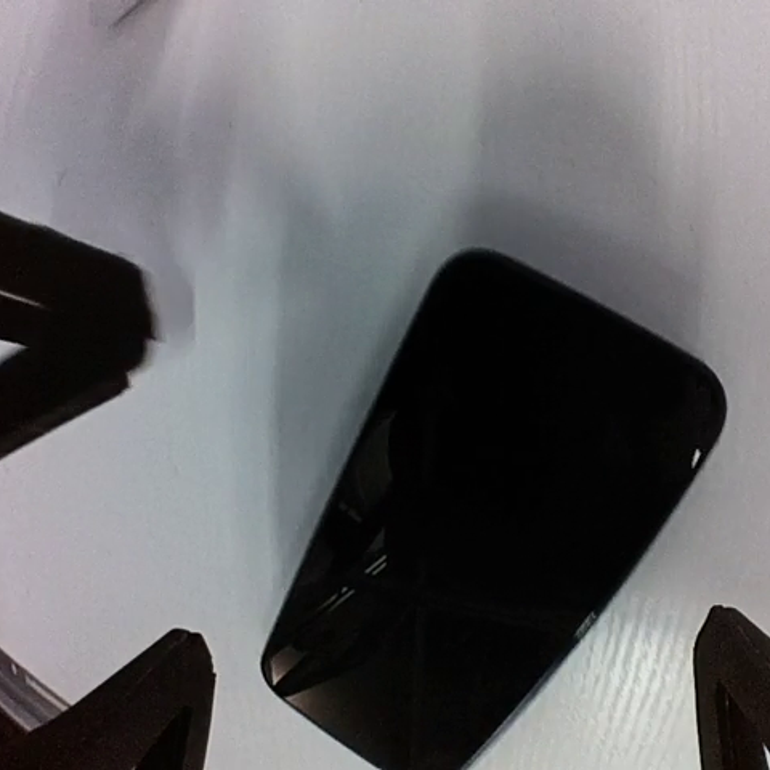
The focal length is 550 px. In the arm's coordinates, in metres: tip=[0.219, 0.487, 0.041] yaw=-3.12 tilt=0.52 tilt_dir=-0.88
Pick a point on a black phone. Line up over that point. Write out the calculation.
Black phone: pixel (536, 433)
Going straight down, the gripper lands at: (492, 584)
Offset right in the picture ≈ 0.011 m
Offset up in the picture ≈ 0.039 m
Picture right, in the arm's axes = (cos(yaw), sin(yaw)) = (cos(-3.12), sin(-3.12)) = (-1.000, -0.022)
Picture up, in the arm's axes = (-sin(yaw), cos(yaw)) = (0.022, -1.000)
Move = offset right × picture right + offset up × picture up = 0.011 × (-1.000, -0.022) + 0.039 × (0.022, -1.000) = (-0.010, -0.039) m
New position = tip + move = (0.219, 0.487) + (-0.010, -0.039) = (0.209, 0.448) m
Length of the move = √((-0.010)² + (-0.039)²) = 0.040 m
Lined up already (within 0.02 m)? 0.040 ≥ 0.02, so no
